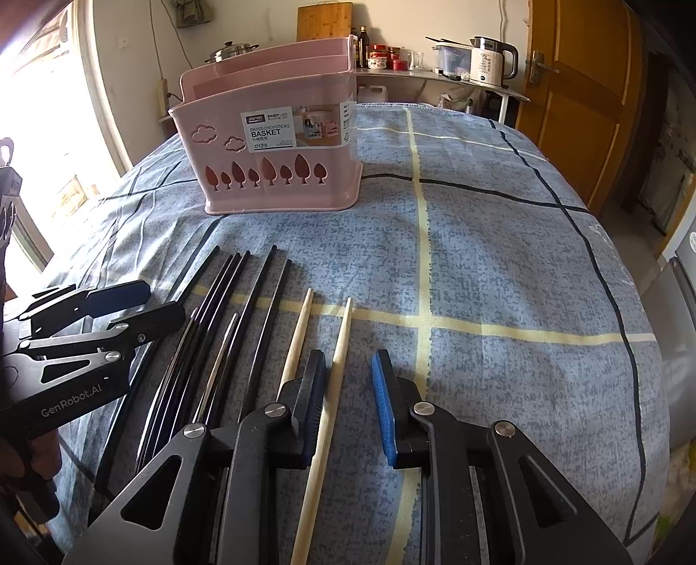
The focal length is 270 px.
Question: From where this photo was taken, how far away is the outermost wooden chopstick at 335,370 (metres)?
Answer: About 0.125 meters

Question: From where this photo was taken, how far away is the surface at 432,400 (metres)?
Answer: About 0.113 meters

Question: From where this photo was taken, how far away is the surface at 181,293 (metres)?
Answer: About 0.163 meters

Question: From where this photo was taken, how far away is the surface at 553,384 (metres)?
Answer: About 0.108 meters

Question: From where this photo was taken, how far away is the surface at 133,216 (metres)?
Answer: About 0.243 meters

Question: From where this photo was taken, how far away is the surface at 389,124 (metres)?
Answer: About 0.344 meters

Question: The surface at 416,231 vs the surface at 431,134, which is nearer the lens?
Answer: The surface at 416,231

